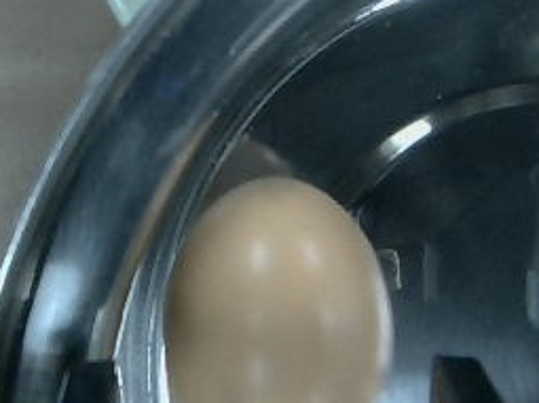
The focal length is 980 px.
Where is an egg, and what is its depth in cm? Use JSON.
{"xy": [277, 317], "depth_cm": 19.6}
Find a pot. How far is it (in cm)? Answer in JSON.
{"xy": [535, 7], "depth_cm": 22.3}
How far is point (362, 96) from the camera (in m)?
0.231
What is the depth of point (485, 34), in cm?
22.7
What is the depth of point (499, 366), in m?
0.238
